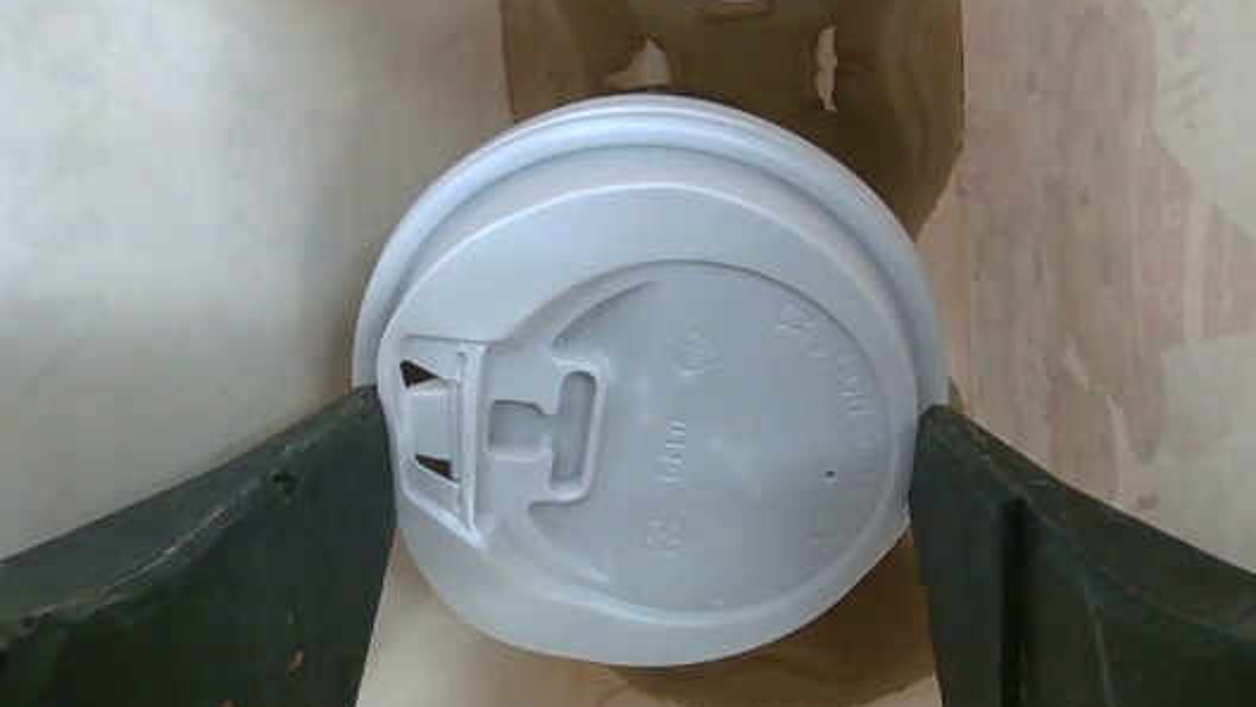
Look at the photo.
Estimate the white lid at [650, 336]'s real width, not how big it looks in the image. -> The physical width of the white lid at [650, 336] comes out to 77 mm.
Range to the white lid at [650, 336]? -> Looking through the camera, the white lid at [650, 336] is about 135 mm away.
